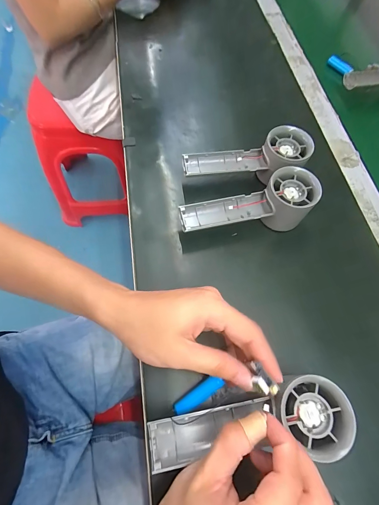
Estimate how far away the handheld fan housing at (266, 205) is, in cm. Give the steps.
Edges: (183, 232), (319, 181)
Physical size ≈ 17.3 cm
Size in the image = sqrt((319 - 183)^2 + (232 - 181)^2) = 145 px
Focal length ≈ 270 px
Distance = focal length * physical size / size in the image = 270 * 17.3 / 145 = 32.2 cm
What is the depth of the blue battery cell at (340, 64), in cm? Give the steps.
Edges: (330, 56), (351, 71)
Physical size ≈ 4.9 cm
Size in the image = sqrt((351 - 330)^2 + (71 - 56)^2) = 26 px
Distance = focal length * physical size / size in the image = 270 * 4.9 / 26 = 50.9 cm
